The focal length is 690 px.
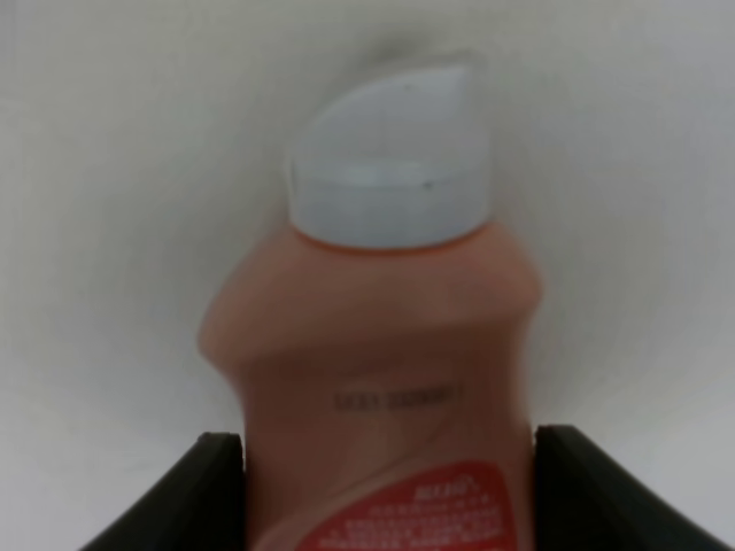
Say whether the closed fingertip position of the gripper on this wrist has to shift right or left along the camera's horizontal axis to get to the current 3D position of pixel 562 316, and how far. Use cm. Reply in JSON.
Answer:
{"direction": "right", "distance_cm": 2.9}

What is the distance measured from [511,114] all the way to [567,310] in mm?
35

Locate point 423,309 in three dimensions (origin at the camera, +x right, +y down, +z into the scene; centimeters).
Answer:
(0.6, 0.4, 8.8)

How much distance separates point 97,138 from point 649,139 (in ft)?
0.273

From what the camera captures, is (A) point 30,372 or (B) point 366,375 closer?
(B) point 366,375

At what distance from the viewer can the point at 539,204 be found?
111mm

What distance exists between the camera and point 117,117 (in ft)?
0.338

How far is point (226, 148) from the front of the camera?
10.6 cm

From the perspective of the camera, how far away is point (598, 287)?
4.61 inches

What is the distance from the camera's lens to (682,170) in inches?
4.29

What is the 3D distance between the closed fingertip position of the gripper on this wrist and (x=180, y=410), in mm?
39

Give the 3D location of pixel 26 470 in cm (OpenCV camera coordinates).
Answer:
(-6.4, 3.5, 12.9)

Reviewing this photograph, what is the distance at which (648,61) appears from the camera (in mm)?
103

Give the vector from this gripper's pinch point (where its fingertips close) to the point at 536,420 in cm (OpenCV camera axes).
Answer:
(2.7, -0.4, 0.6)

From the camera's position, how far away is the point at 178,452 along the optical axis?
13.0 centimetres

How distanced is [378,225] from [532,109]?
0.111 ft

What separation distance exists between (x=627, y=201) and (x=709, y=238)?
0.016m

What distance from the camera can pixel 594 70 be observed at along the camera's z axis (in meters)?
0.103

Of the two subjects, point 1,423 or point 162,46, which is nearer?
point 162,46

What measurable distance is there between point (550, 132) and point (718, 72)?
26 mm

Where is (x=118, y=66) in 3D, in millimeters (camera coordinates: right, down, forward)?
(-36, -30, 100)

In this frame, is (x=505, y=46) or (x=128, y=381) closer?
(x=505, y=46)

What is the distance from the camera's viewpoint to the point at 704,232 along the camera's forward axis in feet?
0.372

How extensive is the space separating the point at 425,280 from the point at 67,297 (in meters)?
0.062
